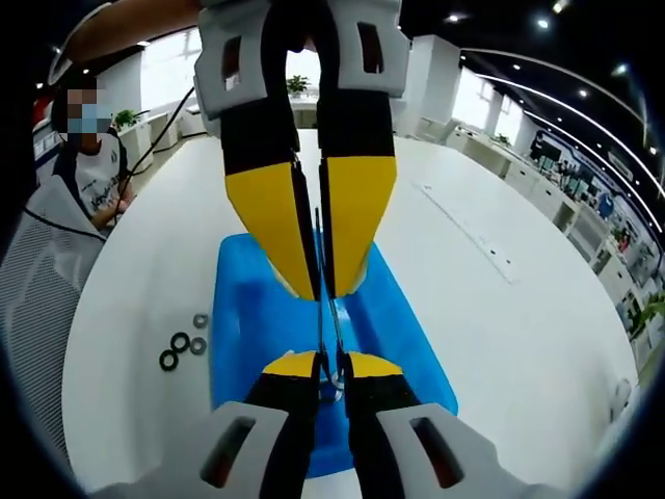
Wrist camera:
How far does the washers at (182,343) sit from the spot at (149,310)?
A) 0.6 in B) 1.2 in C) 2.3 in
C
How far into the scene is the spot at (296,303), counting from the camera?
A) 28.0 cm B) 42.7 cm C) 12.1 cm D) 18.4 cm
D
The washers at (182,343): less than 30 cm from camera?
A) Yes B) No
A
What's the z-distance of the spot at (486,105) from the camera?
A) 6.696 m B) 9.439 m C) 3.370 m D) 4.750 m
C
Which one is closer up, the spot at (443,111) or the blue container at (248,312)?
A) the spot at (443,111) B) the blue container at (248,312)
B
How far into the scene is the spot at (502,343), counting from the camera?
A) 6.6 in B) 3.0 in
A
